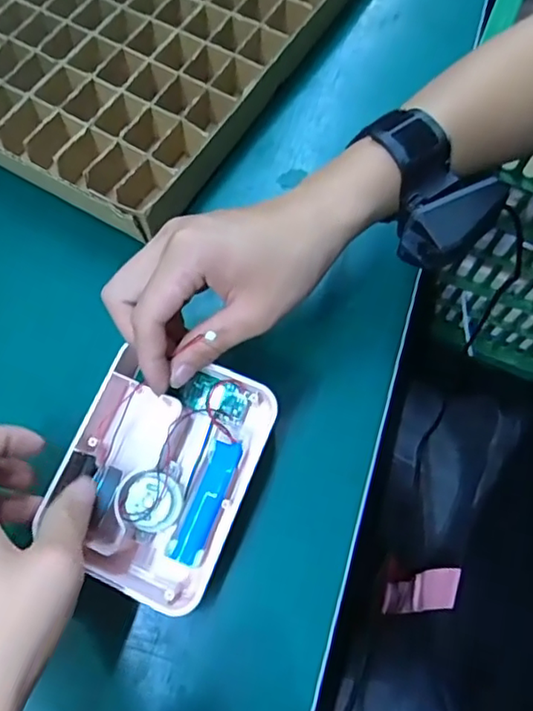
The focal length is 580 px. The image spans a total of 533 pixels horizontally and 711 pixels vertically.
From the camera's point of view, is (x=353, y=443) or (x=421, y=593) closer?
(x=353, y=443)

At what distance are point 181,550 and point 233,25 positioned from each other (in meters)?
0.409

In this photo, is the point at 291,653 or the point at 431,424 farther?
the point at 431,424

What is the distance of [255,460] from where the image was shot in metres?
0.346

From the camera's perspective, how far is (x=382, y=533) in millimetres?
537

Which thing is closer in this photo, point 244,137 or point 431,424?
point 244,137

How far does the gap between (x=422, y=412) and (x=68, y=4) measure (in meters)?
0.485

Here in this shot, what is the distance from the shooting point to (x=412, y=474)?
53.7cm

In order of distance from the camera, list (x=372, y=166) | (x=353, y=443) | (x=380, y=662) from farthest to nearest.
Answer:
(x=380, y=662) > (x=353, y=443) > (x=372, y=166)

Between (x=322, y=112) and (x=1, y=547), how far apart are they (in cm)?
39.4

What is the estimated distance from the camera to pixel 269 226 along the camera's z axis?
0.296 meters

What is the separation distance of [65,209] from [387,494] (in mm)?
370

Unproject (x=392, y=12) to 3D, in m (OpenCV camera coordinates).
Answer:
(0.123, -0.336, 0.543)

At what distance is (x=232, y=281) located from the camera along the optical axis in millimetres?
293

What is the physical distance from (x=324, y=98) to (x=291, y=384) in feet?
0.822

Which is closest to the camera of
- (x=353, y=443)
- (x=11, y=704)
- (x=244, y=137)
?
(x=11, y=704)

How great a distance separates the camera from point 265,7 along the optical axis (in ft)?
1.566

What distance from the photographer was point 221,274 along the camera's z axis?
0.290 meters

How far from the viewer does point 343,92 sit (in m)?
0.488

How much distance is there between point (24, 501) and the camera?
32.7 centimetres

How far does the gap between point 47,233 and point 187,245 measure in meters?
0.203

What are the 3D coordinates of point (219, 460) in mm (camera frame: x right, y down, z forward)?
(-27, 58, 332)

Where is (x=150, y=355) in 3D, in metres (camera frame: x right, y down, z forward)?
(-0.061, -0.001, 0.304)
